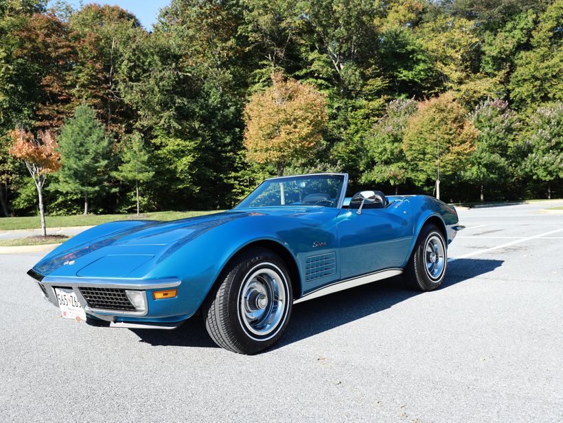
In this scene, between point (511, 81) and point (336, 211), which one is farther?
point (511, 81)

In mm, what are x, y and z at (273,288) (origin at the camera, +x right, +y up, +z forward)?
(-61, -604, 3605)

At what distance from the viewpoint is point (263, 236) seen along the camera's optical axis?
3.45 m

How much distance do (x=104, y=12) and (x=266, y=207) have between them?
140 ft

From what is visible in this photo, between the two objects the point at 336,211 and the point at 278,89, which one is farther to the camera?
the point at 278,89

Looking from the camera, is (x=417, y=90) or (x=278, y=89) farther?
(x=417, y=90)

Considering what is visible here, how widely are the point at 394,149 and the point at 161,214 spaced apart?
17709mm

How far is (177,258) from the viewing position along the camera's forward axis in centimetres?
309

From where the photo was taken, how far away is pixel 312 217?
3.99m

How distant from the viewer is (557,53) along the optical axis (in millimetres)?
42719

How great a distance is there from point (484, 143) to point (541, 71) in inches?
515

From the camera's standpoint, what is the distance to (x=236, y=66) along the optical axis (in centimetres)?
3969

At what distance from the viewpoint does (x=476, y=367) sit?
301 centimetres

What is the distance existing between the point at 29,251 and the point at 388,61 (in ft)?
123

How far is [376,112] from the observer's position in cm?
3900

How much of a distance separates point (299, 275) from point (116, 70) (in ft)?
119

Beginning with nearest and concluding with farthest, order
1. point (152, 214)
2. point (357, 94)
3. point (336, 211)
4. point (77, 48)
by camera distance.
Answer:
1. point (336, 211)
2. point (152, 214)
3. point (77, 48)
4. point (357, 94)

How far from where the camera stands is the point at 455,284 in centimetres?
570

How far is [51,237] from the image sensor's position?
1395cm

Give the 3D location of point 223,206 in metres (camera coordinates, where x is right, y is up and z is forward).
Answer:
(-4.64, 0.38, 37.06)

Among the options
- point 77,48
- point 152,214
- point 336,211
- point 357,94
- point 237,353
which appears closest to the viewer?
point 237,353

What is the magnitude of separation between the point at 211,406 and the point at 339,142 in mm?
34504

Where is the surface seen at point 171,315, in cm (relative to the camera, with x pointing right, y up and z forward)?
(-73, -69, 307)
